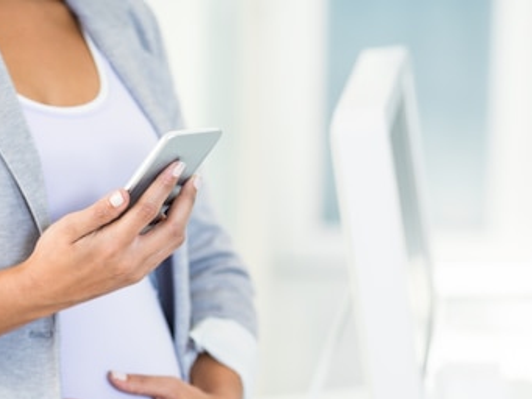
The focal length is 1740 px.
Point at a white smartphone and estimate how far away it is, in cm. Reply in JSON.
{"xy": [169, 155], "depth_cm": 142.2}
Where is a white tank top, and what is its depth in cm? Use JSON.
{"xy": [105, 342], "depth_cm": 159.0}
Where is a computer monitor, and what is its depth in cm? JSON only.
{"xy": [386, 286], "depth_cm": 162.8}
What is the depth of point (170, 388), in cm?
160.8
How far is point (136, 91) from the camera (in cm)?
167.7
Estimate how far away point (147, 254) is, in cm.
146.9
